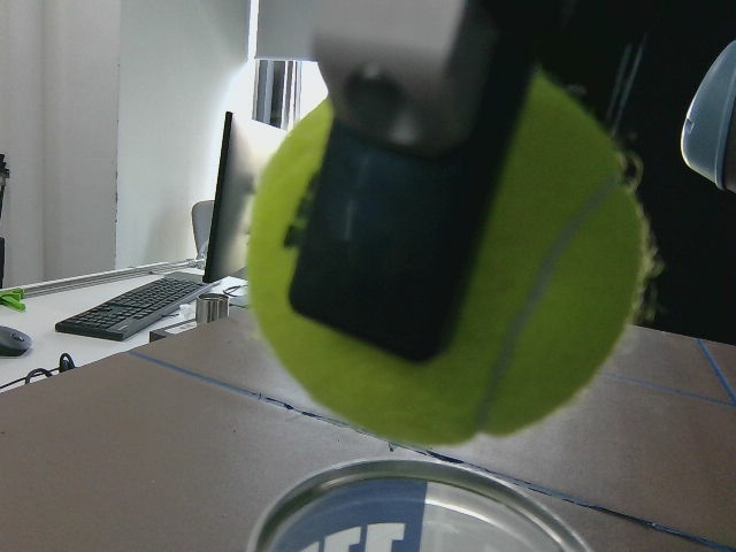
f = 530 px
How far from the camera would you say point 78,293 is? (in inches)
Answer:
51.1 inches.
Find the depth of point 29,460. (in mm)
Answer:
Maybe 468 millimeters.
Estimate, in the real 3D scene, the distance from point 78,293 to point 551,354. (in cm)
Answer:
It comes to 141.1 centimeters.
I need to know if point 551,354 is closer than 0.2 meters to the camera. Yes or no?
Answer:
Yes
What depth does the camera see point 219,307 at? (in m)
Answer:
Its depth is about 0.961 meters.
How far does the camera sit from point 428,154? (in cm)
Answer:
Approximately 8.3 centimeters.
